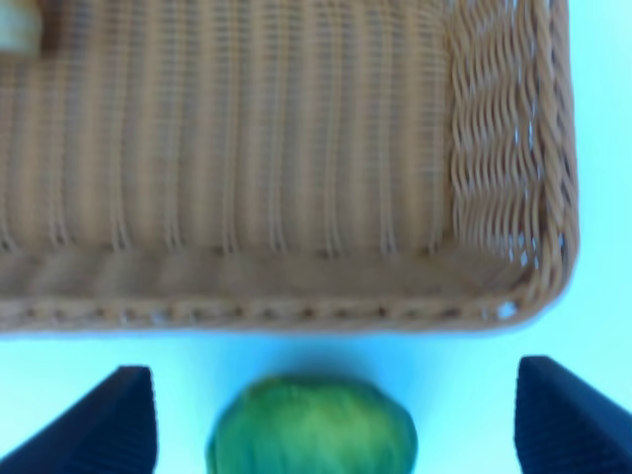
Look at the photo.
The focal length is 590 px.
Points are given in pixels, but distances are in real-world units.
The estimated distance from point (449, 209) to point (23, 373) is 21.8cm.
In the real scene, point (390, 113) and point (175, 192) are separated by 11.7cm, point to point.
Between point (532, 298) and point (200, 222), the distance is 15.5cm.
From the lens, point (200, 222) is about 29.1cm away.
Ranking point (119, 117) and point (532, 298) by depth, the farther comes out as point (119, 117).
